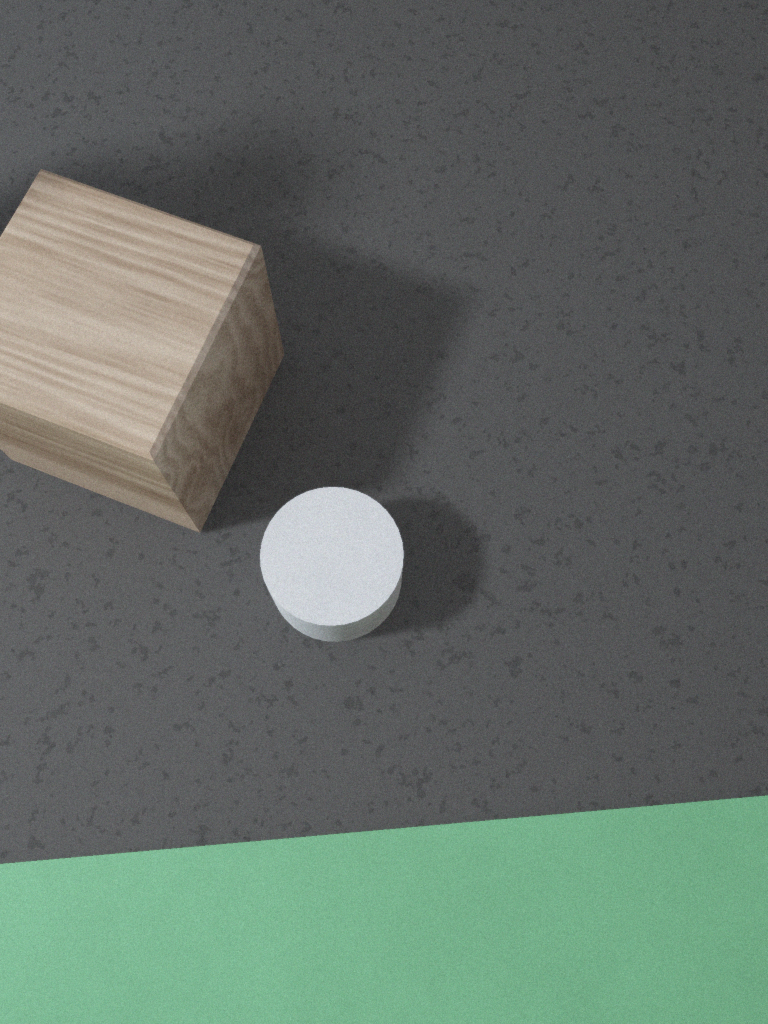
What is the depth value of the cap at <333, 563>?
24.3 cm.

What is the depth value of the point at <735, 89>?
31.7 cm.

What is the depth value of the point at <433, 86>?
31.7 cm.

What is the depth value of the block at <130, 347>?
22.1 cm.

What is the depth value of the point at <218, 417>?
24.7 cm.

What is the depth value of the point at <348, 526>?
24.6 cm.

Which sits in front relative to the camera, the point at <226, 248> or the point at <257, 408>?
The point at <226, 248>.

